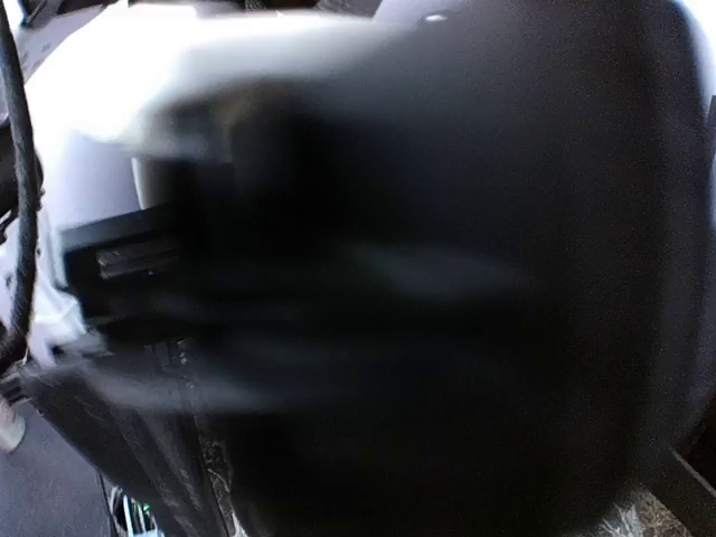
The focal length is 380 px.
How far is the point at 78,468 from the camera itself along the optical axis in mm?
404

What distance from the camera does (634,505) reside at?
26.7 centimetres

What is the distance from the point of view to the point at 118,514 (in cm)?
35.4
